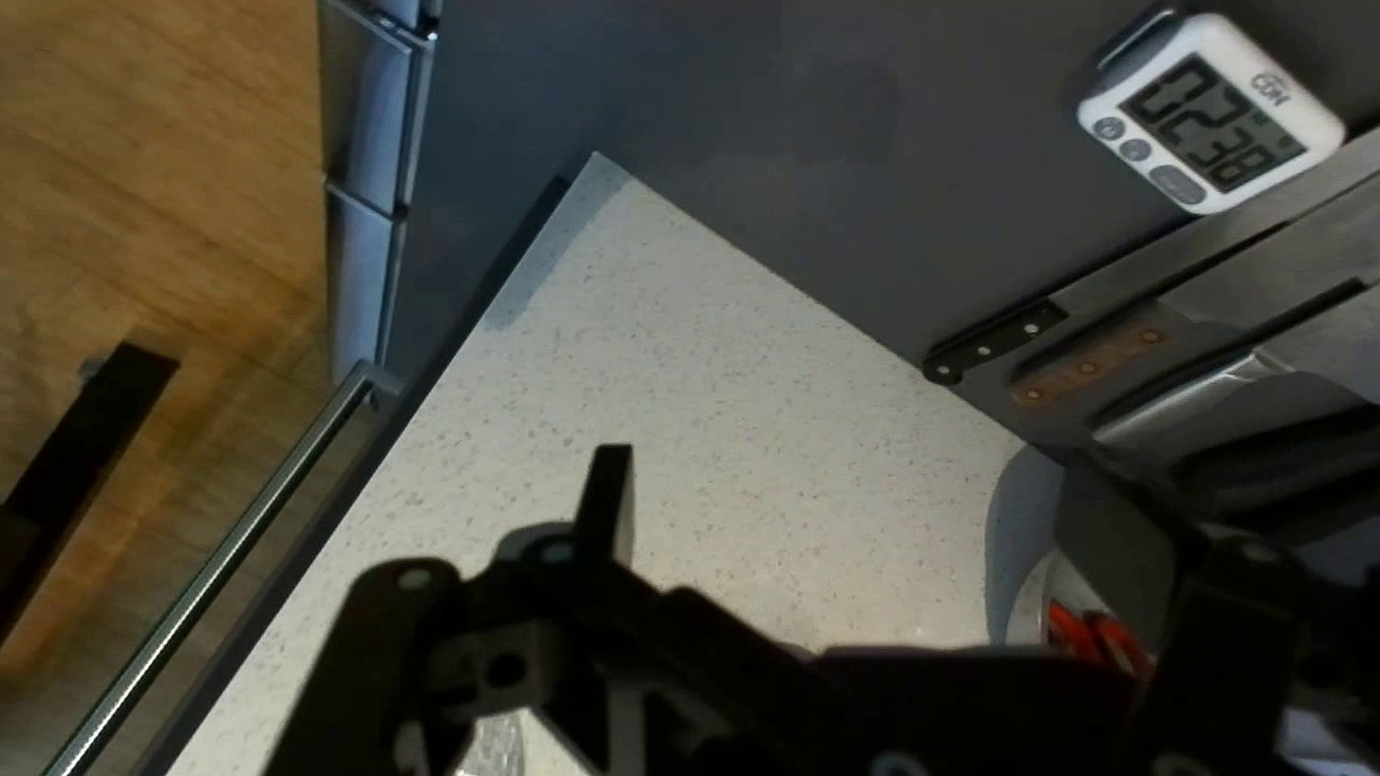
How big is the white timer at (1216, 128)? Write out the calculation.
Physical size ≈ 8.3 cm
Endpoints: (1128, 49), (1278, 184)
Size in the image = √((1278 - 1128)² + (184 - 49)²) = 202 px
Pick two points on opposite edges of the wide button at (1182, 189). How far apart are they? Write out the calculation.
Physical size ≈ 2.4 cm
Endpoints: (1156, 167), (1199, 203)
Size in the image = √((1199 - 1156)² + (203 - 167)²) = 56 px
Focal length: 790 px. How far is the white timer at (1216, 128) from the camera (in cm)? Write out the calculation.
Distance = focal length · physical size / size in the image = 790 · 8.3 / 202 = 32.5 cm
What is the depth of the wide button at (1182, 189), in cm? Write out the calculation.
Distance = focal length · physical size / size in the image = 790 · 2.4 / 56 = 33.9 cm
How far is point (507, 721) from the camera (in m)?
0.375
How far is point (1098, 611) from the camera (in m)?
0.521
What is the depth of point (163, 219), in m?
1.210
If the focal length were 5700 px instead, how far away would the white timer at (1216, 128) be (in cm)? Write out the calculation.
Distance = focal length · physical size / size in the image = 5700 · 8.3 / 202 = 234.2 cm
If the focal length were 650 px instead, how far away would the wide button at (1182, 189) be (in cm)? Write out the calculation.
Distance = focal length · physical size / size in the image = 650 · 2.4 / 56 = 27.9 cm
